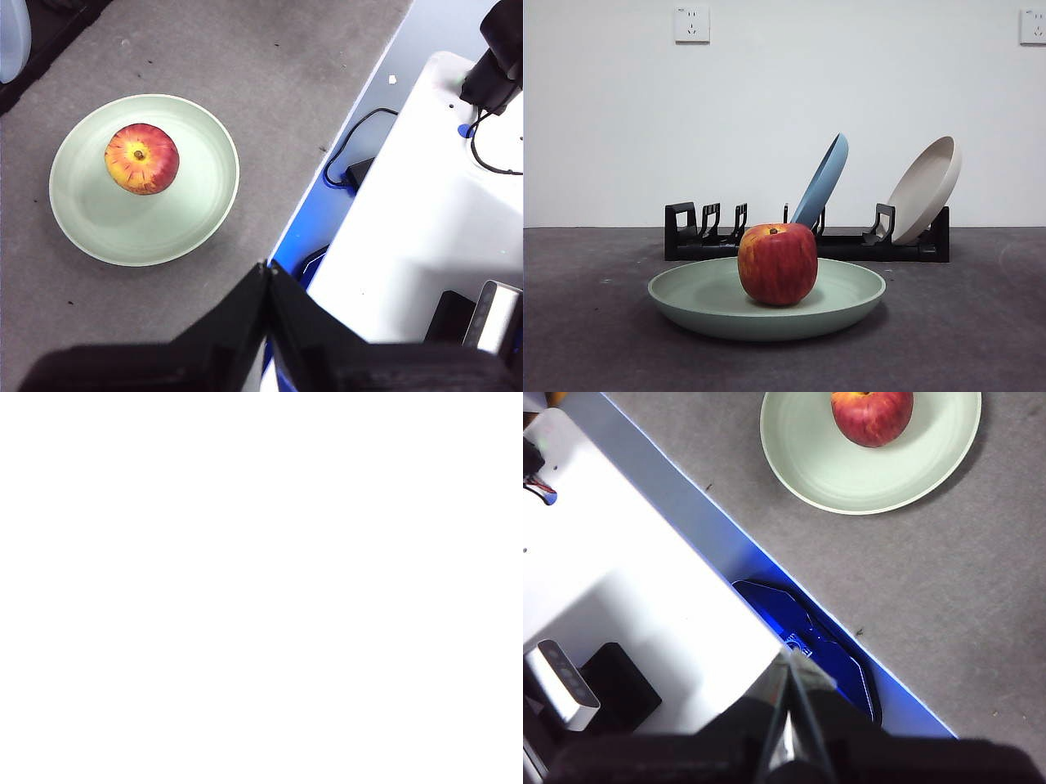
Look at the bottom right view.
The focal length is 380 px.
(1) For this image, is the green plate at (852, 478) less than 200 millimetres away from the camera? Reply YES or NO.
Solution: NO
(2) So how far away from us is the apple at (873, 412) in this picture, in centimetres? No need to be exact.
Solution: 31 centimetres
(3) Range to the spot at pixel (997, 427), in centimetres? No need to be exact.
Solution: 35 centimetres
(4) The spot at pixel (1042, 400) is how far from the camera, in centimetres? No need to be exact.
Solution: 34 centimetres
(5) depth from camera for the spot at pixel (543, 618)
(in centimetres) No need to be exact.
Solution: 44 centimetres
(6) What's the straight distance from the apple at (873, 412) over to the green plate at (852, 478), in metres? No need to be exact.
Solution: 0.07 metres
